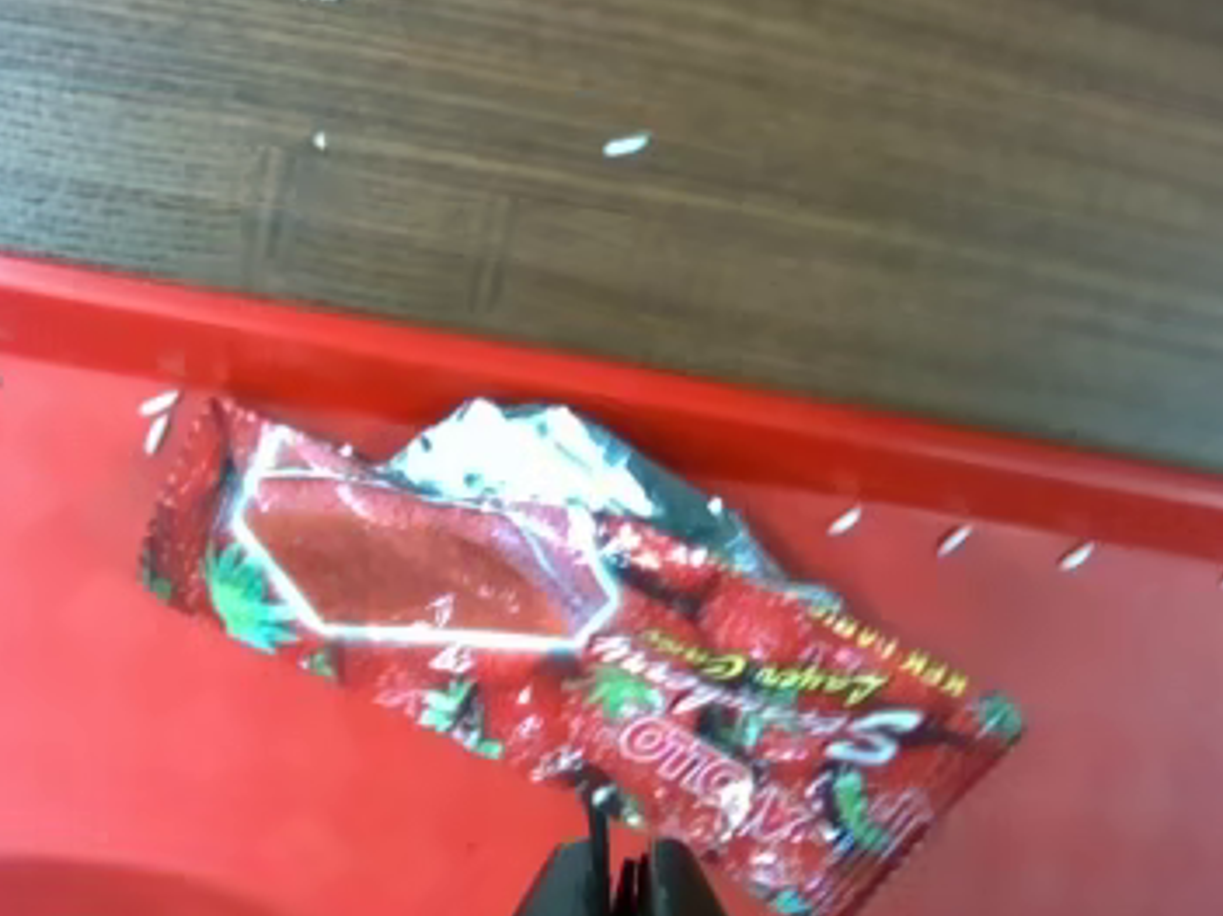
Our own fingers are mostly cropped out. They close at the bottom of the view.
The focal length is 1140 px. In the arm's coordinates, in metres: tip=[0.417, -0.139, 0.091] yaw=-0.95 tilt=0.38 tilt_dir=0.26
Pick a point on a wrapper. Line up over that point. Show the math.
Wrapper: at (527, 593)
Where the gripper would land: (555, 659)
Offset right in the image ≈ -0.004 m
Offset up in the image ≈ 0.010 m
Image right, in the arm's axes = (cos(yaw), sin(yaw)) = (cos(-0.95), sin(-0.95)) = (0.582, -0.813)
Image up, in the arm's axes = (-sin(yaw), cos(yaw)) = (0.813, 0.582)
Move = offset right × image right + offset up × image up = -0.004 × (0.582, -0.813) + 0.010 × (0.813, 0.582) = (0.006, 0.009) m
Goal = tip + move = (0.417, -0.139) + (0.006, 0.009) = (0.423, -0.130) m
Length of the move = √(0.006² + 0.009²) = 0.011 m
Lined up before the move (within 0.02 m)? 0.011 < 0.02, so yes
